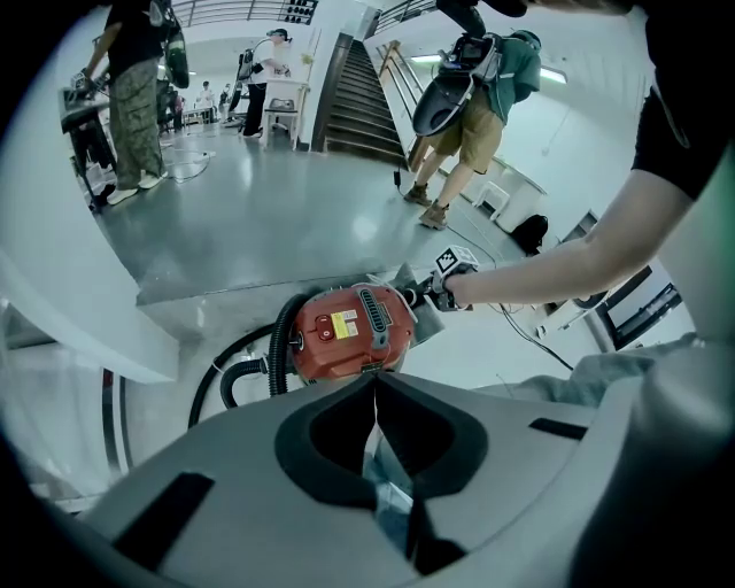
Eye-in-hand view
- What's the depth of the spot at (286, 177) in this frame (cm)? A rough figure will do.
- Close to 99 cm.
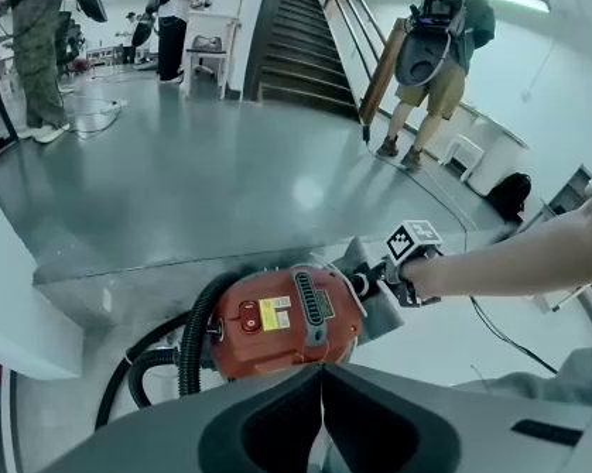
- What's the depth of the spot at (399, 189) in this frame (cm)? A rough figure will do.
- Close to 120 cm.
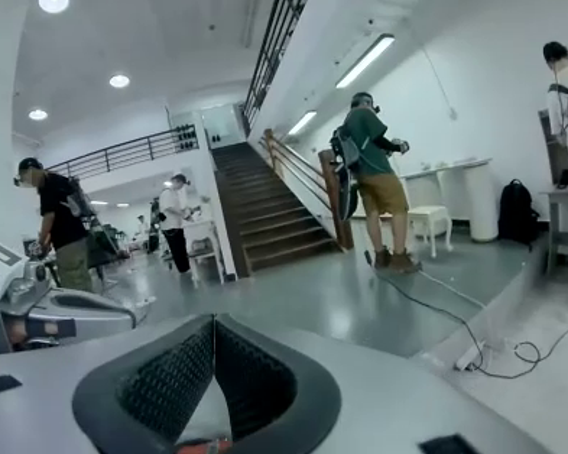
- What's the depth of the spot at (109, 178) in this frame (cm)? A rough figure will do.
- Close to 446 cm.
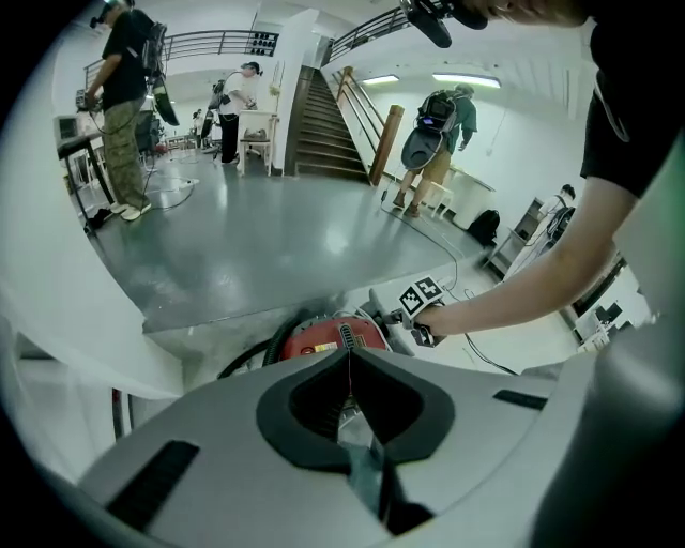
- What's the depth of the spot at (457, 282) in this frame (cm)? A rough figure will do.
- Close to 154 cm.
